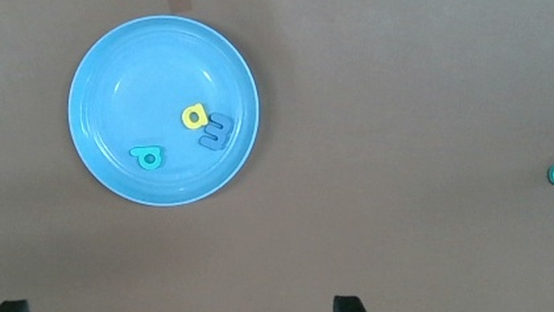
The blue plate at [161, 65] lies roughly 40 cm from the fingertips.
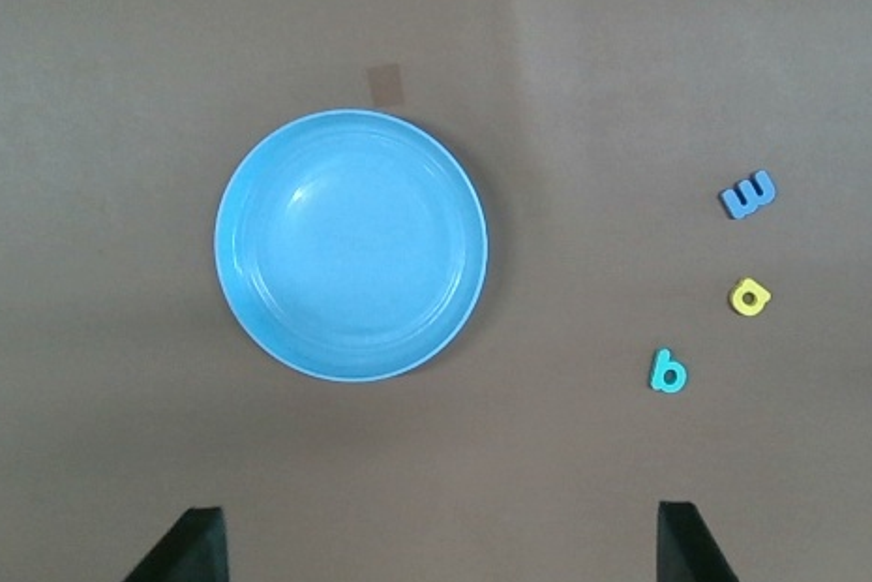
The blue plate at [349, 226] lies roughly 40 cm from the fingertips.
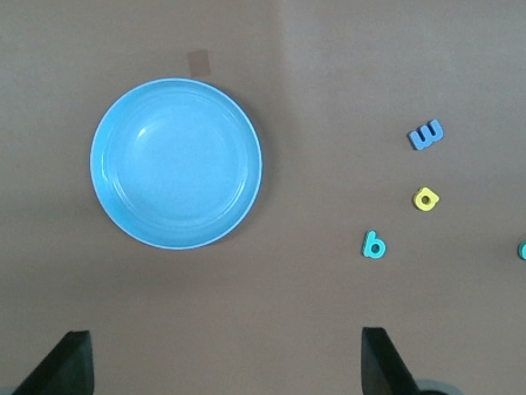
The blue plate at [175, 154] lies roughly 39 cm from the fingertips.
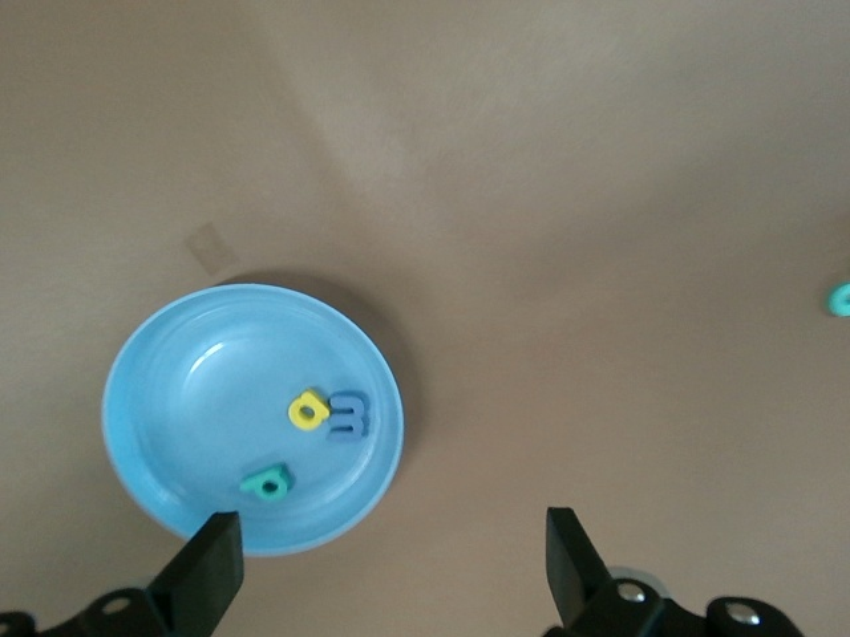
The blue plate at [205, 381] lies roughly 24 cm from the fingertips.
